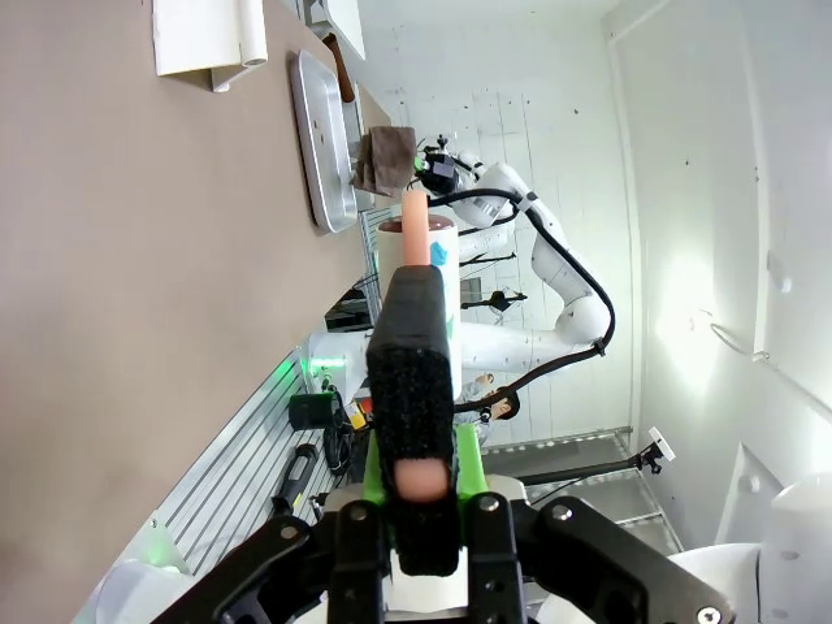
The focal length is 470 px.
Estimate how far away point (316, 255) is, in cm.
83.2
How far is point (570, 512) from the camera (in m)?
0.101
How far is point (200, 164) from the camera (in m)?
0.436
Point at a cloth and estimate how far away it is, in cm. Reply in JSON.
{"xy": [388, 148], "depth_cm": 89.1}
